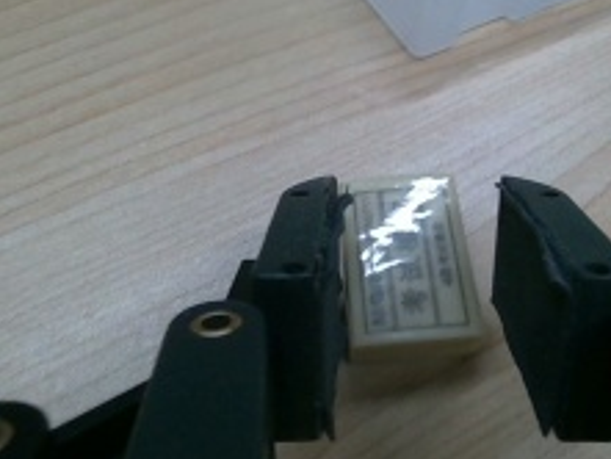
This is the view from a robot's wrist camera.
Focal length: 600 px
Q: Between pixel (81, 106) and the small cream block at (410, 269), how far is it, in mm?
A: 88
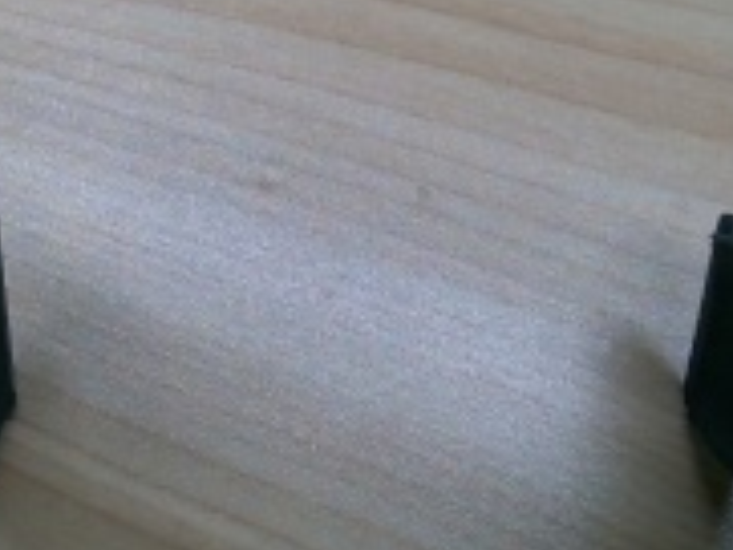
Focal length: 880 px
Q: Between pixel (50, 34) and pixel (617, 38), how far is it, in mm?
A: 81
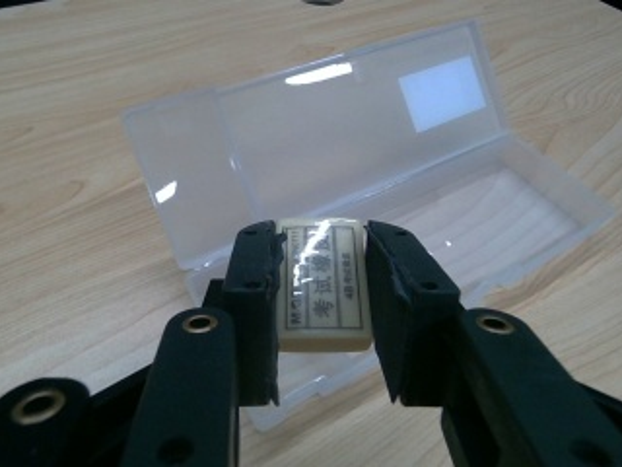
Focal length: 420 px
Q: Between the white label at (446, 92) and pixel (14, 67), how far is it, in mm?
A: 304
